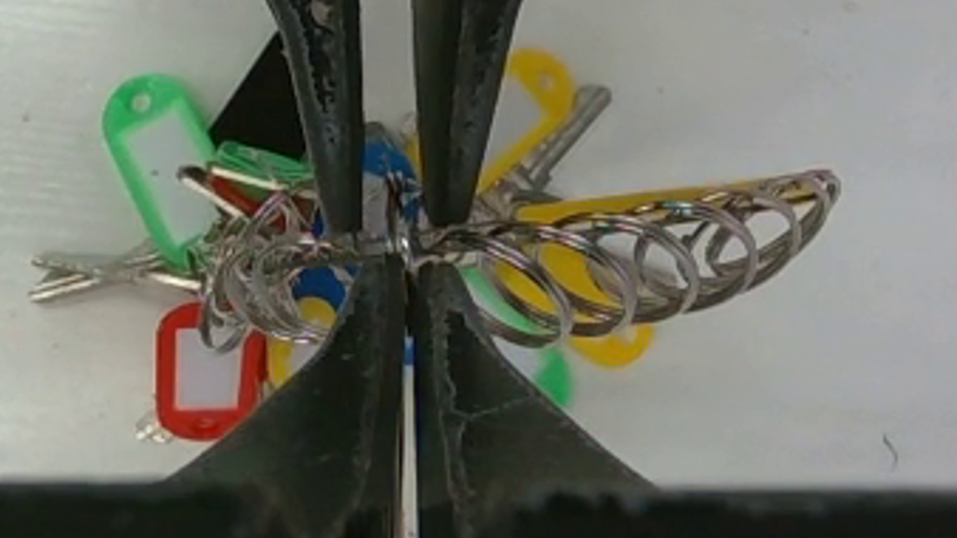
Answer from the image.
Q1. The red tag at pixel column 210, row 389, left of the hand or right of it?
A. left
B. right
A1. A

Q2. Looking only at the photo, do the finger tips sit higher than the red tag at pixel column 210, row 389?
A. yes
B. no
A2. A

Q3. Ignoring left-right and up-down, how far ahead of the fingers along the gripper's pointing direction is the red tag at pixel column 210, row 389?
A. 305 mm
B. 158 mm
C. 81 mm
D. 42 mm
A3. D

